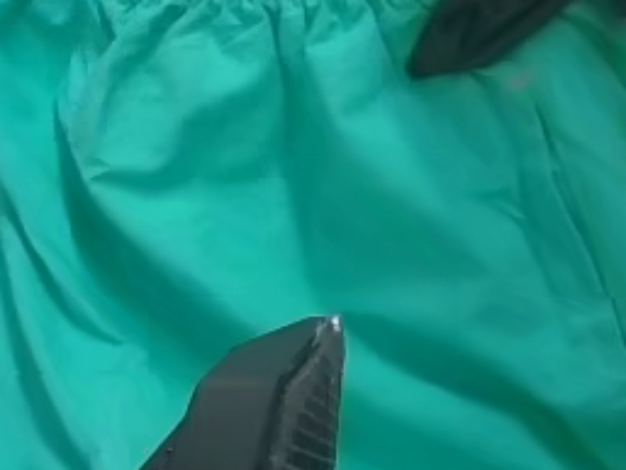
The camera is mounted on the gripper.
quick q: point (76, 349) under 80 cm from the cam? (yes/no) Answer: yes
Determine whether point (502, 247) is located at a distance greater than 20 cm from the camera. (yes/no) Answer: yes
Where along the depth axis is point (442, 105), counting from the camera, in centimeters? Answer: 33.6 cm
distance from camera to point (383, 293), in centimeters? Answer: 34.7 cm
